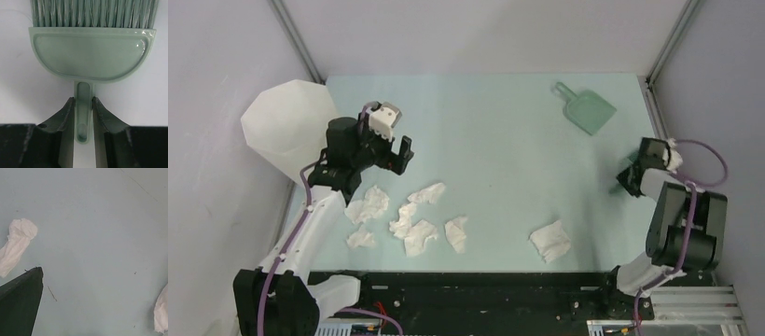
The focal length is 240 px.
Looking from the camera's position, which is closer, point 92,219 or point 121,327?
point 121,327

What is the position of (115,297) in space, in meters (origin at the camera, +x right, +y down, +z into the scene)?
(0.043, 0.063, 0.325)

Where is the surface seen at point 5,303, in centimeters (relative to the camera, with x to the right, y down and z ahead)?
(-3.3, 2.2, 10.4)

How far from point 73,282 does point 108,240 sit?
7.8cm

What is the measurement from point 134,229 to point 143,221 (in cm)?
1.7

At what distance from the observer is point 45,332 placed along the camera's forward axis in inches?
13.31

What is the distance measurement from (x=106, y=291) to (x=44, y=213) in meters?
0.154

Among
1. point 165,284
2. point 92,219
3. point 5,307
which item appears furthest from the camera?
point 92,219

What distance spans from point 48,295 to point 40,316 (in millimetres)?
30

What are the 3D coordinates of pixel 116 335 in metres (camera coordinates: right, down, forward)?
(0.044, 0.111, 0.314)

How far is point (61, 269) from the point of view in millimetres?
352

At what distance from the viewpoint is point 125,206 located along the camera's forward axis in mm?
348

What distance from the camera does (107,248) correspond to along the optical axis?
1.122ft

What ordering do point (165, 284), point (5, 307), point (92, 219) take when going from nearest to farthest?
point (5, 307) → point (165, 284) → point (92, 219)

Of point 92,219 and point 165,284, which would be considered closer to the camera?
point 165,284

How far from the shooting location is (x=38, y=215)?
379 mm

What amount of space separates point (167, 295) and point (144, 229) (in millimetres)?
98

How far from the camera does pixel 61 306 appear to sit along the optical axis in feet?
1.117

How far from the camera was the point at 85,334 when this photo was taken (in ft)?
1.066

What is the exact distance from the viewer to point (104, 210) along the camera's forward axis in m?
0.355

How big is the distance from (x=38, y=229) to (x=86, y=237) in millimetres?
77

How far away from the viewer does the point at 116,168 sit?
0.365 metres
